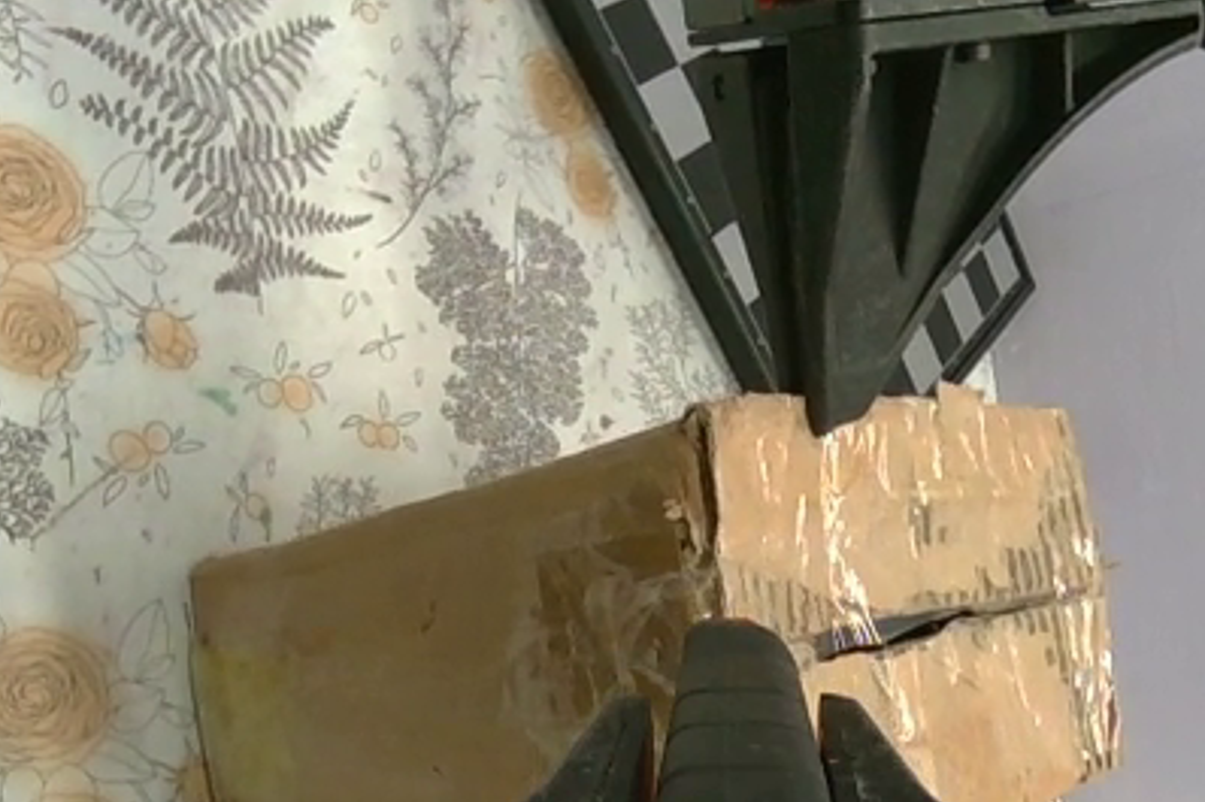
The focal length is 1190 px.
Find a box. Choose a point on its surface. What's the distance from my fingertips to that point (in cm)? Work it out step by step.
Where the fingertips would meet: at (737, 720), depth: about 14.9 cm
Box: at (407, 661), depth: about 28.4 cm
Ahead = object depth - fingertip depth = 28.4 - 14.9 = 13.5 cm
Right of the fingertips: about -8.0 cm
Down from the fingertips: about 0.3 cm
Distance = sqrt(ahead^2 + right^2 + down^2) = sqrt(13.5^2 + (-8.0)^2 + 0.3^2) = 15.7 cm
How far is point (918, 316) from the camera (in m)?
0.259
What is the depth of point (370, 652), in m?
0.295
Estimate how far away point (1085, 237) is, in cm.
78.4
